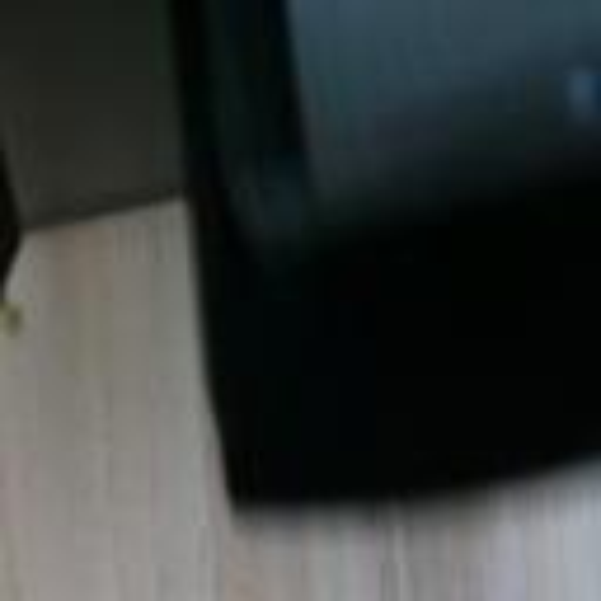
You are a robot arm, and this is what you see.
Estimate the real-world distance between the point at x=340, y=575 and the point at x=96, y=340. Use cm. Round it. 9 centimetres
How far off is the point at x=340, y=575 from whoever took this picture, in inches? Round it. 7 inches
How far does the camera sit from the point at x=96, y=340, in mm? 187 millimetres
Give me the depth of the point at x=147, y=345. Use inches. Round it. 7 inches
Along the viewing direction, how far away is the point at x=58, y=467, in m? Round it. 0.19 metres
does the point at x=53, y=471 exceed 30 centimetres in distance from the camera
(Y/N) N
